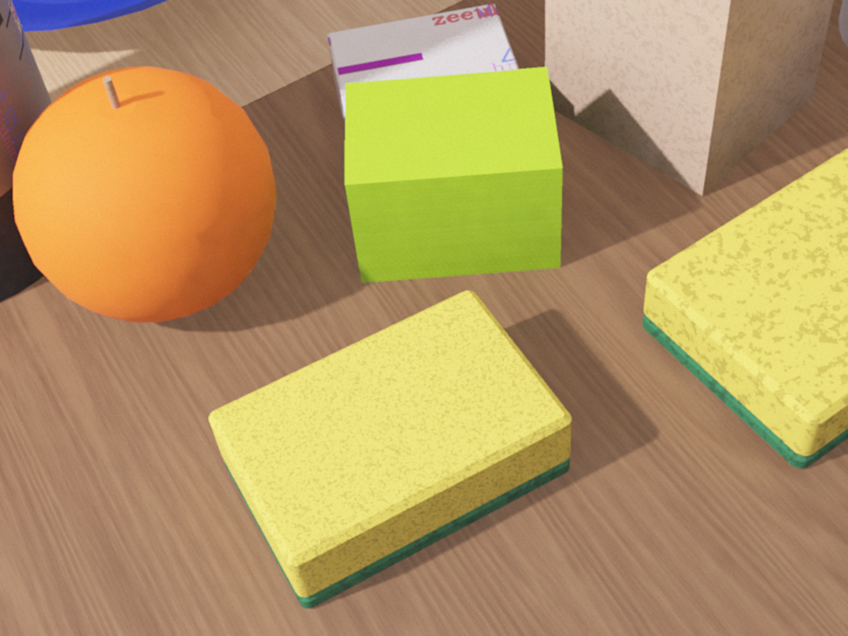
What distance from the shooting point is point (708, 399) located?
14.81 inches

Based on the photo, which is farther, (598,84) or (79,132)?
(598,84)

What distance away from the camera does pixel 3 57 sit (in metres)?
0.376

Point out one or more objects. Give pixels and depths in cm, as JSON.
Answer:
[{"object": "sponge", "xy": [391, 445], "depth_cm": 34.1}]

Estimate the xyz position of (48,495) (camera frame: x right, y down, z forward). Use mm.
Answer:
(-111, 52, 372)

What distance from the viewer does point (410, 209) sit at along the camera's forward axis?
388mm

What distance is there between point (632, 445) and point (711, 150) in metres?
0.108

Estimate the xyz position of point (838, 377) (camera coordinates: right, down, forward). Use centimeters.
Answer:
(11.4, 1.6, 34.7)

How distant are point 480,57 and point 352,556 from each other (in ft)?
0.633

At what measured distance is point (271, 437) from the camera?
1.134ft

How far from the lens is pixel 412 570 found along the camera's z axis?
0.348m

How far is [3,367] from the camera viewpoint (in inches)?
15.87

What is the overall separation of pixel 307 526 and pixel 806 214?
0.180 m

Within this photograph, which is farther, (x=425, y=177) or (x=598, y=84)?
(x=598, y=84)

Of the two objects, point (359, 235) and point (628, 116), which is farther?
point (628, 116)

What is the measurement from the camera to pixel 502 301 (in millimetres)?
406

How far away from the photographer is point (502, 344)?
0.360 meters

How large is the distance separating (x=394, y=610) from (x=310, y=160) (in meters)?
0.179
